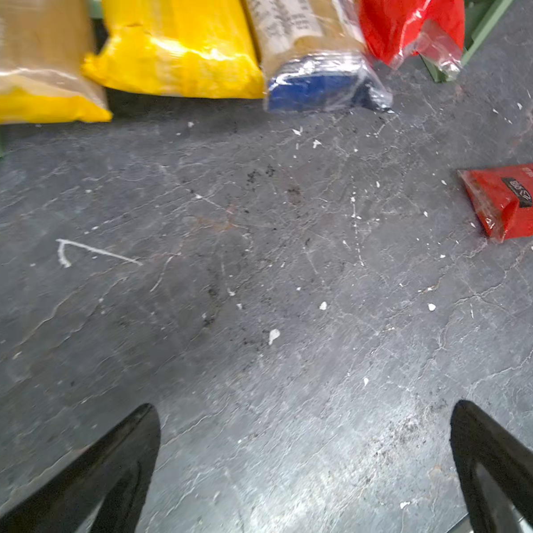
measured fingertip distance to the red-ended bag seen at (x=405, y=26) - 21.3cm
